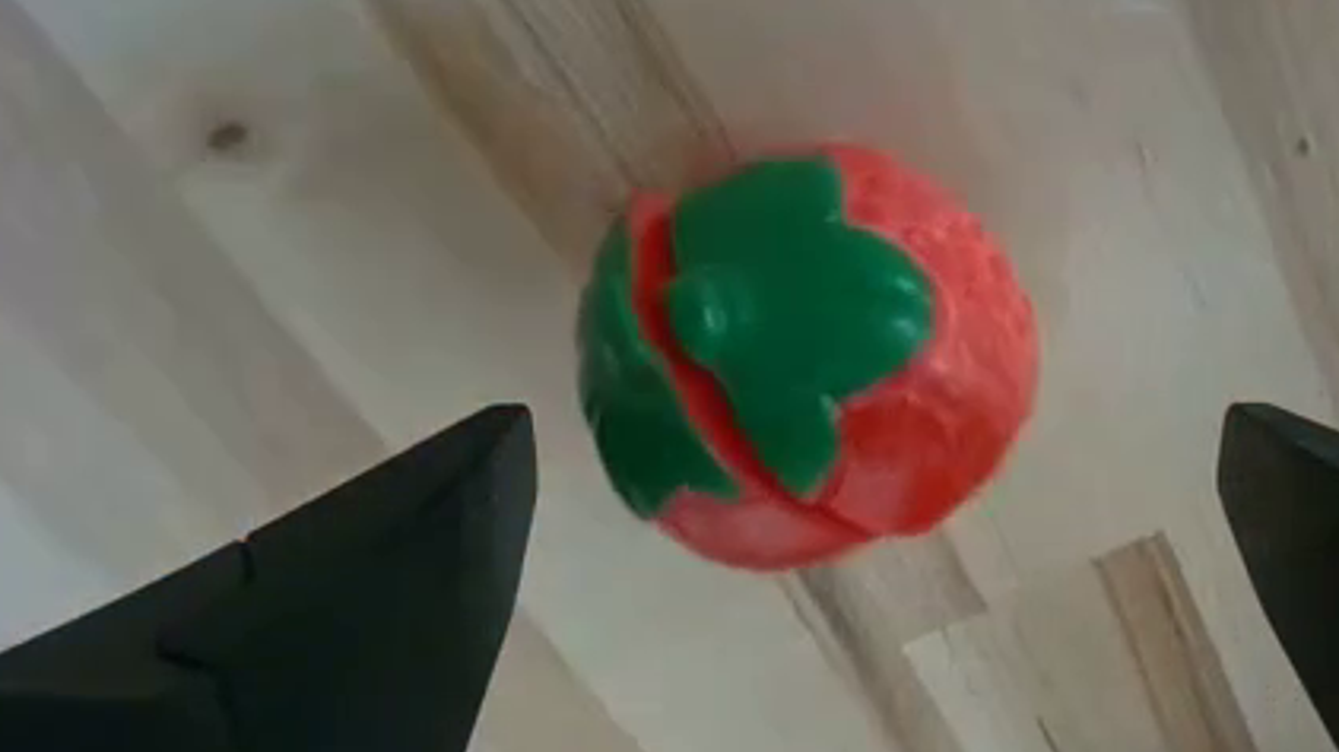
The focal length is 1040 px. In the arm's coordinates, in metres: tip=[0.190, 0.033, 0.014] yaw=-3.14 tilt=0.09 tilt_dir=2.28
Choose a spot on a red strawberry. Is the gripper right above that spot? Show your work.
Red strawberry: pixel (807, 356)
Where the gripper would land: (910, 449)
Offset right in the picture ≈ -0.011 m
Offset up in the picture ≈ 0.017 m
Picture right, in the arm's axes = (cos(yaw), sin(yaw)) = (cos(-3.14), sin(-3.14)) = (-1.000, -0.002)
Picture up, in the arm's axes = (-sin(yaw), cos(yaw)) = (0.002, -1.000)
Move = offset right × picture right + offset up × picture up = -0.011 × (-1.000, -0.002) + 0.017 × (0.002, -1.000) = (0.011, -0.017) m
Goal = tip + move = (0.190, 0.033) + (0.011, -0.017) = (0.201, 0.016) m
Distance to move = √(0.011² + (-0.017)²) = 0.02025 m
Lined up (within 0.02 m)? 0.02025 ≥ 0.02, so no
